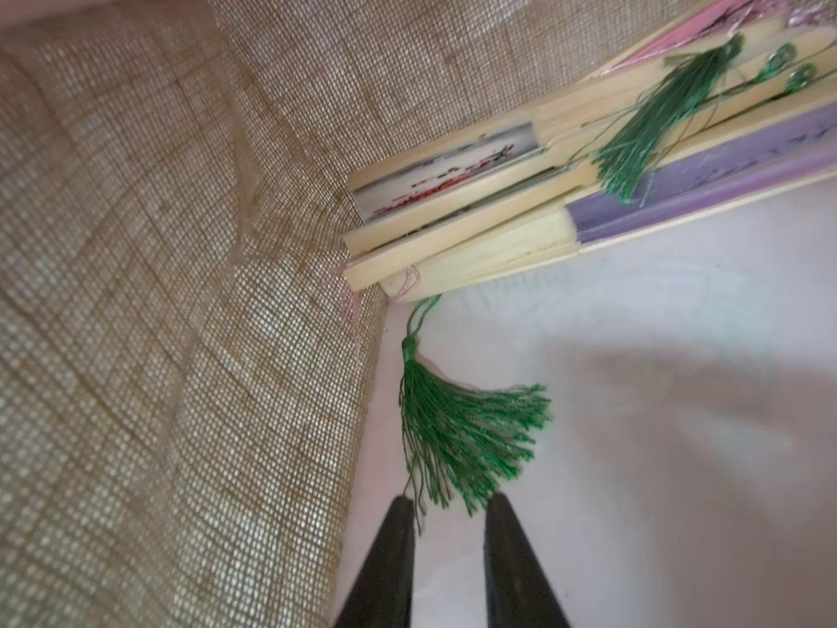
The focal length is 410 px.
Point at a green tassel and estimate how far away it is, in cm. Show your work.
Position in the image: (680, 93)
Opposite edges: (602, 189), (707, 50)
Size in pixels = sqrt((707 - 602)^2 + (189 - 50)^2) = 174 px
True size: about 6.9 cm
Distance = focal length * true size / size in pixels = 410 * 6.9 / 174 = 16.3 cm
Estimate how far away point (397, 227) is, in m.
0.210
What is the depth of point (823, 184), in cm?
16.2
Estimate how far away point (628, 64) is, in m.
0.191
